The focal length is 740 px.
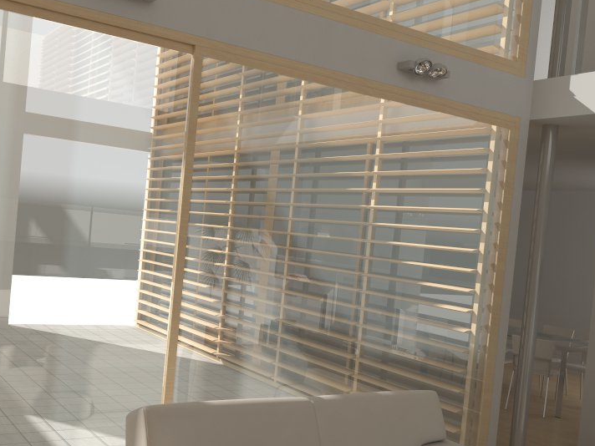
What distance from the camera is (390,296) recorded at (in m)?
4.99

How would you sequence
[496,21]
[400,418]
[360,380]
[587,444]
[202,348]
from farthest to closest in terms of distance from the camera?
[587,444]
[496,21]
[360,380]
[202,348]
[400,418]

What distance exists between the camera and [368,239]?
4864 millimetres

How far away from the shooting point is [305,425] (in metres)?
3.61

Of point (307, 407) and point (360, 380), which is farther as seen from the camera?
point (360, 380)

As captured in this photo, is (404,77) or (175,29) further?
(404,77)

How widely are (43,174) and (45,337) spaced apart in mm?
831

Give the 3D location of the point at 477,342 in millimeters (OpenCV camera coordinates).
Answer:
(1345, 895, 5457)

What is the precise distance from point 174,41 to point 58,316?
63.0 inches

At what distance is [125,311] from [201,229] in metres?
0.62

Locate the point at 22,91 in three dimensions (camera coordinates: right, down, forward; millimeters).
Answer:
(-1340, -641, 3707)

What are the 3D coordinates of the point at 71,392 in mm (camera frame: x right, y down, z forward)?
(-1182, 886, 3876)

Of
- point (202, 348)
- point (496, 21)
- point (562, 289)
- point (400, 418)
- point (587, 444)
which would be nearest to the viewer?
point (400, 418)

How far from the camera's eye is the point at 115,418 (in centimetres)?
401

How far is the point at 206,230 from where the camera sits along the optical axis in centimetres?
423

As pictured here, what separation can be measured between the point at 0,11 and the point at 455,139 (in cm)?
302

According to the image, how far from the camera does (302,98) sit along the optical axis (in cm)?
455

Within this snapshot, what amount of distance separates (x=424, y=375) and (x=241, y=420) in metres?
2.11

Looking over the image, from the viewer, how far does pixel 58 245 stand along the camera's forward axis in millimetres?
3822

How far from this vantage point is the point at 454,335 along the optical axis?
5326mm

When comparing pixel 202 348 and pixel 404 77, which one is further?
pixel 404 77

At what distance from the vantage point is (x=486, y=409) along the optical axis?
5543mm

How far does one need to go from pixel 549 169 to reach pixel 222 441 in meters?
3.59
